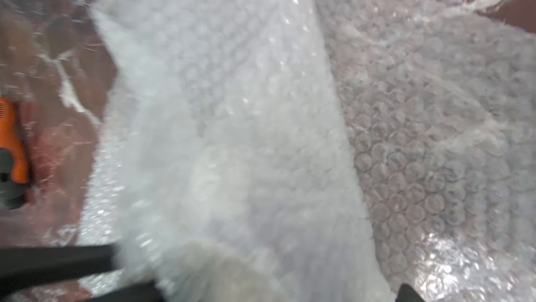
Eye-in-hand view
Which way along the image's horizontal axis does the bubble wrap at (503,162) need to go to meet the orange-handled screwdriver at (4,172)? Reply with left or right.
left
Would a 30 cm advance of the gripper push its fingertips past the spot where they're even with the orange-handled screwdriver at (4,172)?
yes
Versus the bubble wrap at (503,162), is the orange-handled screwdriver at (4,172) closer or farther in camera depth?
farther
